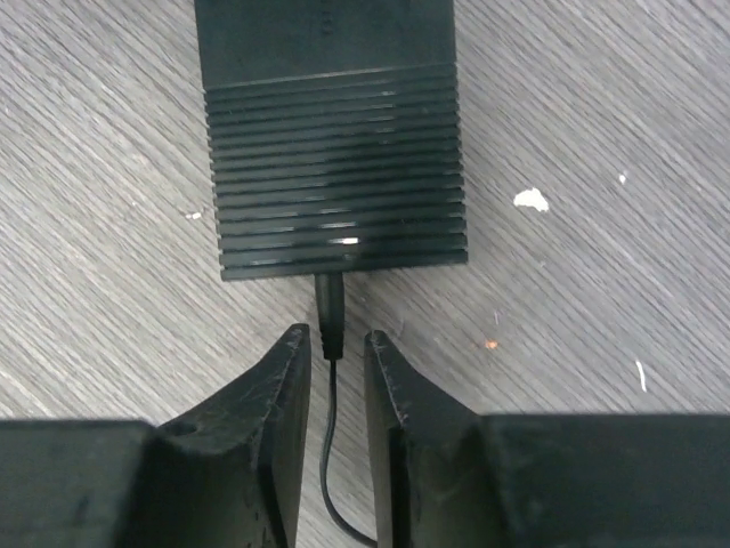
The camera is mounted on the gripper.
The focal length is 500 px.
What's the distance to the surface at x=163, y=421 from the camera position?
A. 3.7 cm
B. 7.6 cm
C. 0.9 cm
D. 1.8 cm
B
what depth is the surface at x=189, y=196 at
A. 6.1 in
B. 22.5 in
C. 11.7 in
A
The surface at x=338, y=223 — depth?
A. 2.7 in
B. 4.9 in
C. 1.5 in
B
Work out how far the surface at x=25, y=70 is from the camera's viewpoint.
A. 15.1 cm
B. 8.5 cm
A
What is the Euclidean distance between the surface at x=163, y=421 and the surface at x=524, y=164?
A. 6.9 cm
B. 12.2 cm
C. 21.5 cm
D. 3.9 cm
B
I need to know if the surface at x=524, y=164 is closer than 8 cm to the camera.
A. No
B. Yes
A
